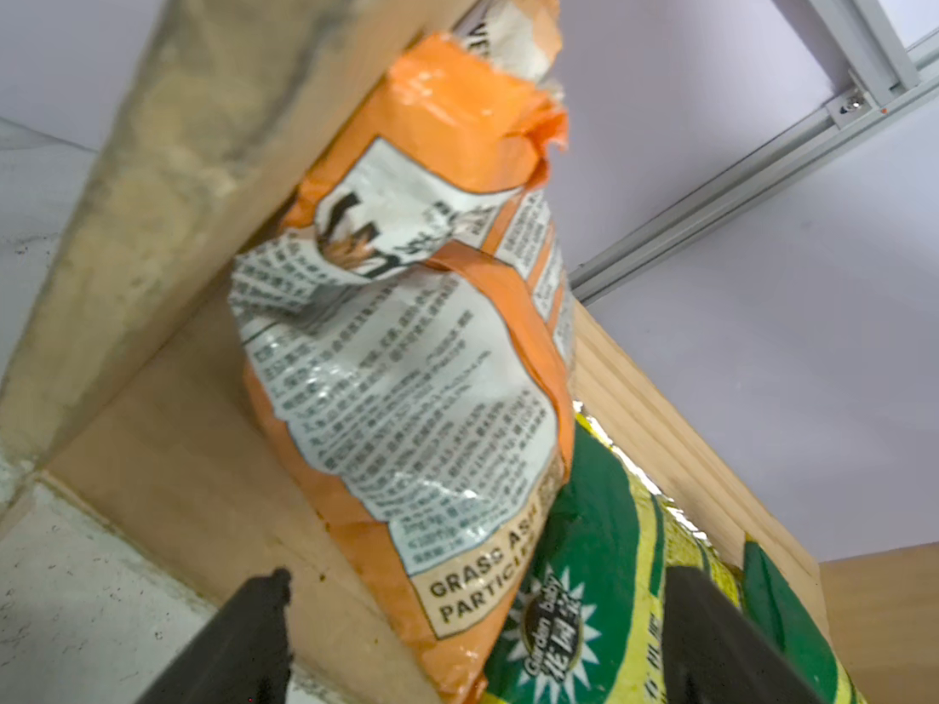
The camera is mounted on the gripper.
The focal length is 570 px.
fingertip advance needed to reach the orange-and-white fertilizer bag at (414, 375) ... 5.0 centimeters.
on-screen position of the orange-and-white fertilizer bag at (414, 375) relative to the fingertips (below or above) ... Above.
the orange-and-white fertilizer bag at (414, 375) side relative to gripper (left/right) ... Left.
